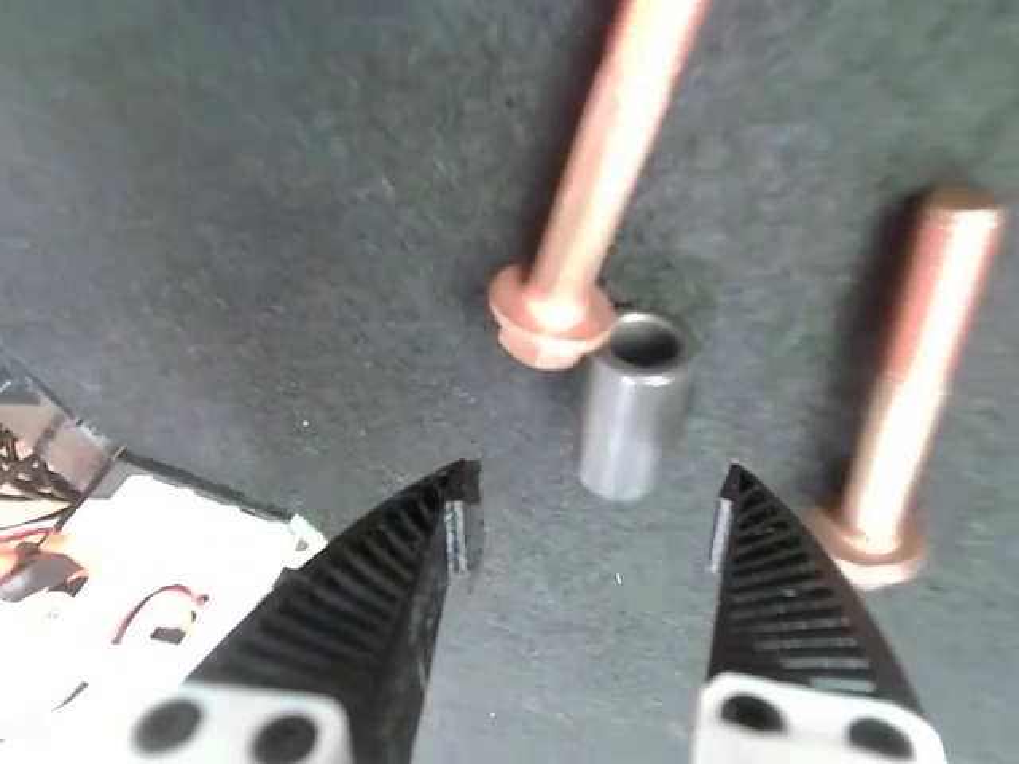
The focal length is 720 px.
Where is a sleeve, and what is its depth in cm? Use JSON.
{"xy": [632, 406], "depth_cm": 13.5}
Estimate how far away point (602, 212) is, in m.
0.112
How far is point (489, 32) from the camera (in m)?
0.107
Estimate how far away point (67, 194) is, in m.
0.151
